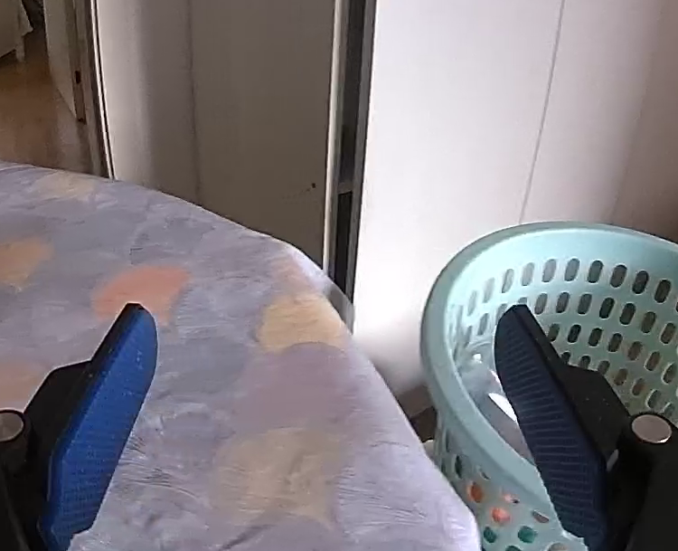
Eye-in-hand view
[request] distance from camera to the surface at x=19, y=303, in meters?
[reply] About 0.274 m
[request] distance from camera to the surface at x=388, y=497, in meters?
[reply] About 0.210 m
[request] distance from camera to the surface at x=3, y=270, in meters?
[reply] About 0.292 m
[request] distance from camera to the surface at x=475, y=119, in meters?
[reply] About 0.698 m
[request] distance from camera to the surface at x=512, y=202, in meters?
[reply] About 0.860 m
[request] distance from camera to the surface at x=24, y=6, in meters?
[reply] About 3.171 m
